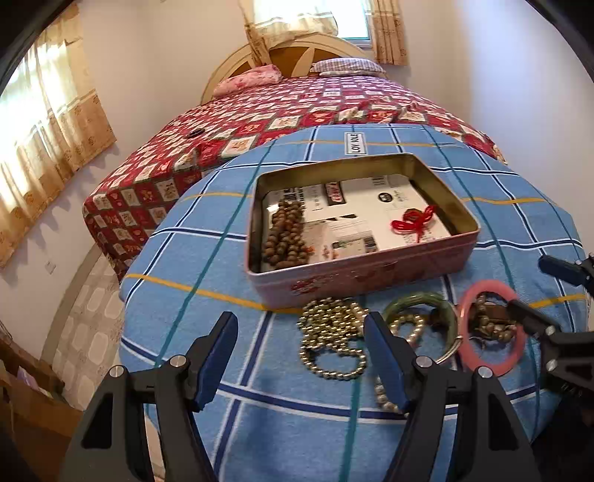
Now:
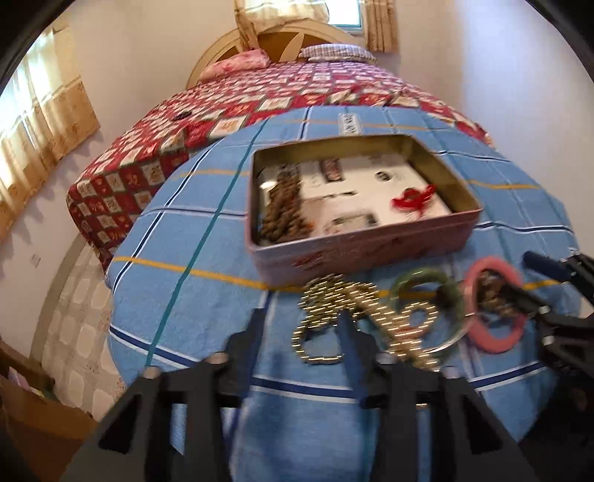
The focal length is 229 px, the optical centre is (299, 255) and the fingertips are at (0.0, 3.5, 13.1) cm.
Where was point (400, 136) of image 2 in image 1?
[402, 156]
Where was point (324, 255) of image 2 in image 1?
[320, 280]
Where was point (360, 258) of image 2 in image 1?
[355, 282]
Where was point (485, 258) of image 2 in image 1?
[483, 281]
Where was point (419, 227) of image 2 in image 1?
[416, 250]
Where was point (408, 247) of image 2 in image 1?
[405, 270]
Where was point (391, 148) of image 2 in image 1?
[394, 168]
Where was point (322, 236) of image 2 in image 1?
[318, 262]
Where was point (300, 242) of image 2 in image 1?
[295, 268]
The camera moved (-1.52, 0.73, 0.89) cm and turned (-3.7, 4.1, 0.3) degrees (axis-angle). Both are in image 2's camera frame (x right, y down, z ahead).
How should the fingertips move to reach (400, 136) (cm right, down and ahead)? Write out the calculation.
In image 1: (402, 156)
Lens distortion: too large to triangulate
Estimated depth ≈ 23.3 cm
Right of the camera ≈ 12.4 cm
Down from the camera ≈ -14.5 cm
From the fingertips = (right, down, depth) − fingertips = (12.4, -14.5, 23.3) − (0.0, 3.5, 13.1) = (12.4, -18.0, 10.2) cm
Would the fingertips close on that exact spot? no
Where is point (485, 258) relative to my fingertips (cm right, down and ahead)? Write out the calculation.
In image 1: (483, 281)
Lens distortion: too large to triangulate
Estimated depth ≈ 14.0 cm
Right of the camera ≈ 15.1 cm
Down from the camera ≈ 0.3 cm
From the fingertips = (right, down, depth) − fingertips = (15.1, 0.3, 14.0) − (0.0, 3.5, 13.1) = (15.1, -3.2, 0.9) cm
Would the fingertips close on that exact spot? no
